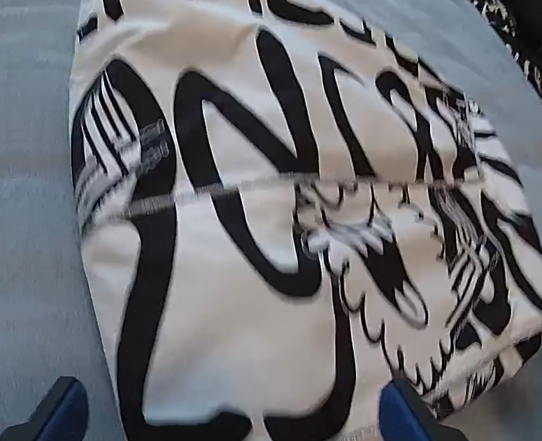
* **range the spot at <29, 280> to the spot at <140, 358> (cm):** 8.7
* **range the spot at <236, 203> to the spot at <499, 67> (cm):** 55.3
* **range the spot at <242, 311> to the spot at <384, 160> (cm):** 11.8
